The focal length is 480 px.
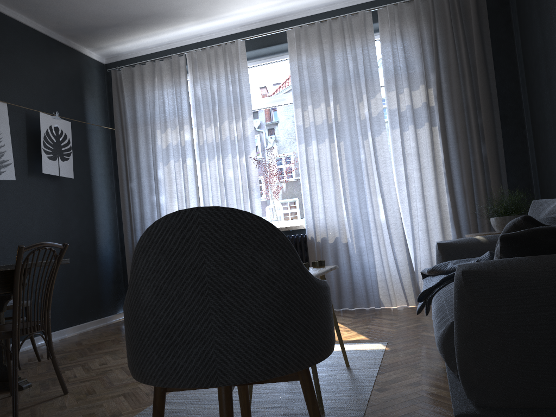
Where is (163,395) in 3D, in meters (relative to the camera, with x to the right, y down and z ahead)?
(-0.34, 0.53, 1.43)

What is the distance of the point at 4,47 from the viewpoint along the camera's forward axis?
4234 mm

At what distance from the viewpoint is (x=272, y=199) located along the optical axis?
5.20 metres

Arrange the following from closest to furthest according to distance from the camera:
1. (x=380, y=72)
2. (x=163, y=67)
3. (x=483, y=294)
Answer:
(x=483, y=294), (x=380, y=72), (x=163, y=67)

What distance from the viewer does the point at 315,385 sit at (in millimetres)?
1952

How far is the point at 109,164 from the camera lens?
5.48 metres

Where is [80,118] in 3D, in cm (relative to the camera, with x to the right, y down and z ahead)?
(-209, -103, 510)

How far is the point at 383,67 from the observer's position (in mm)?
4506

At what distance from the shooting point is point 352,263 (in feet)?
14.9

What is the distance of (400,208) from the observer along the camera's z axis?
174 inches

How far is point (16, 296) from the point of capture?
233 cm

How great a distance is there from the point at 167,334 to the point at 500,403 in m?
0.86

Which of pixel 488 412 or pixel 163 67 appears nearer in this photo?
pixel 488 412

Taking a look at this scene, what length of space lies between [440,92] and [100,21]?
10.8 ft

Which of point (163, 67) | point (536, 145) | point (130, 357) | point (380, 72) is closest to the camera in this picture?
point (130, 357)

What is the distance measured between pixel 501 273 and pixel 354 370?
1453mm

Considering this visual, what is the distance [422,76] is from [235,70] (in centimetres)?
185

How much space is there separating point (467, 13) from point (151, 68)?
3202mm

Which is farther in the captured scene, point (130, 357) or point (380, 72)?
point (380, 72)

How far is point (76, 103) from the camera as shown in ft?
16.6

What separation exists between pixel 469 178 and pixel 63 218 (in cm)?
381

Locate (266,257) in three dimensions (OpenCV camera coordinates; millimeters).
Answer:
(-30, 107, 1238)

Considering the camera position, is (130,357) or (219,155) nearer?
(130,357)
